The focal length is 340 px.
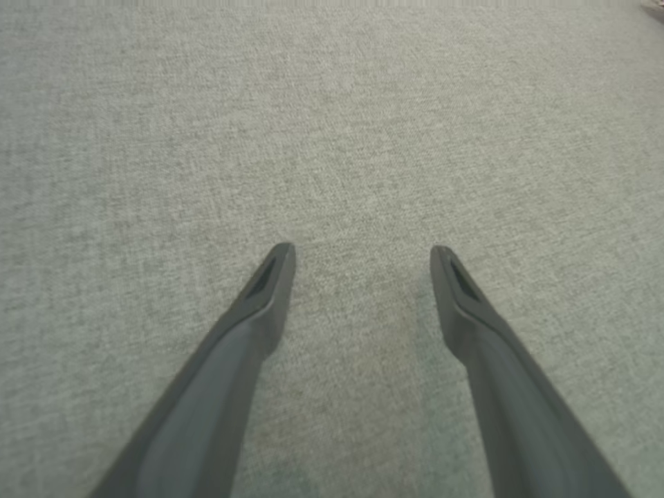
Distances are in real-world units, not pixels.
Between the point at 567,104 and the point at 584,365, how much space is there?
5.25 inches

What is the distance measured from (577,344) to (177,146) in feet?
0.496

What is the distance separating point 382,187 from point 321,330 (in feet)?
0.183

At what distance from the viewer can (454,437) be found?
92 mm

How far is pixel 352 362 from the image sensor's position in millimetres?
95

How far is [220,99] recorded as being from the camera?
0.130 metres

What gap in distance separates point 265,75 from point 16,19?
0.363ft

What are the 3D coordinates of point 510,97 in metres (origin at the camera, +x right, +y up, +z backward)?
(0.088, 0.075, -0.158)

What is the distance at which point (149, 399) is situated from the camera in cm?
8.5

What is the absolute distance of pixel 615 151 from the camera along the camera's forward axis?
6.01 inches

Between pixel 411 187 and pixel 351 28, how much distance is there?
0.101m

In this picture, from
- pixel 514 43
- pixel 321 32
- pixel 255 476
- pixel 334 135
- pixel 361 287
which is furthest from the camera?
pixel 514 43

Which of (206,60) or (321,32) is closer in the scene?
(206,60)

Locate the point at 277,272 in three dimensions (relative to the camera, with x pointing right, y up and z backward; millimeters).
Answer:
(-14, -6, -89)

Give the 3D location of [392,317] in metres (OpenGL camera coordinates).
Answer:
(0.018, -0.021, -0.102)

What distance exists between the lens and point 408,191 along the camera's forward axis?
0.401 feet

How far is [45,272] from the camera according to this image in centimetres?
9.3

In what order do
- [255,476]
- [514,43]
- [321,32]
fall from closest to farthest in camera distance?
1. [255,476]
2. [321,32]
3. [514,43]

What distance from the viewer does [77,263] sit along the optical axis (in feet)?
0.314

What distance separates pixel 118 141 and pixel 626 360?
19.0 centimetres

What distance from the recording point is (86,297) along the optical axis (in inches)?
3.63

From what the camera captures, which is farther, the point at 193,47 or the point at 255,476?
the point at 193,47

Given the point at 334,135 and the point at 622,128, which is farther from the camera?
the point at 622,128
